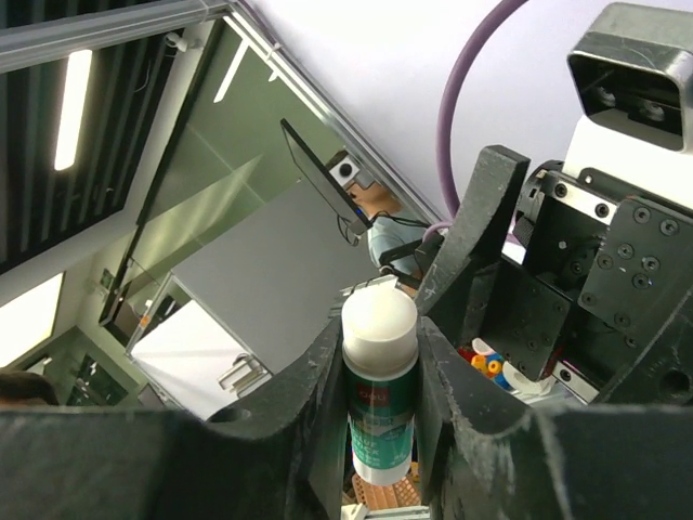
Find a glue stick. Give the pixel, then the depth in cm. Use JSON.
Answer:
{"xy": [380, 401], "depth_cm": 11.5}

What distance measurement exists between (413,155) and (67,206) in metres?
3.587

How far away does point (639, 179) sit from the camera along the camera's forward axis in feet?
0.553

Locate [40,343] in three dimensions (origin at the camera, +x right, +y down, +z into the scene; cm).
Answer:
(-283.7, 78.4, 455.9)

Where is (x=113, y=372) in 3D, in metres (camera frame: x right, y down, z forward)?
(-2.250, 1.089, 4.696)

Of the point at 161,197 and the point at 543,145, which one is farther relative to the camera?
the point at 161,197

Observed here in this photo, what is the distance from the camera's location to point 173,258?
177.83 inches

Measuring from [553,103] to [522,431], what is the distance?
68.9 centimetres

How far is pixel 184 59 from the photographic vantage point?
2.931m

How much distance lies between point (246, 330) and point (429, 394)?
89.50 inches

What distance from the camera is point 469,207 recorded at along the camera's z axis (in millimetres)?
201

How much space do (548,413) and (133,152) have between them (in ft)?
13.208

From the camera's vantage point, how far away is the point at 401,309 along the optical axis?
0.109 meters

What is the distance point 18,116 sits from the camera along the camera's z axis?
2601mm

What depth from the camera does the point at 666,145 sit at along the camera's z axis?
6.17 inches

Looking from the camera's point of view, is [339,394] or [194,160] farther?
[194,160]

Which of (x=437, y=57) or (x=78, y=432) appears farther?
(x=437, y=57)

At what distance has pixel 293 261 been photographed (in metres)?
2.559
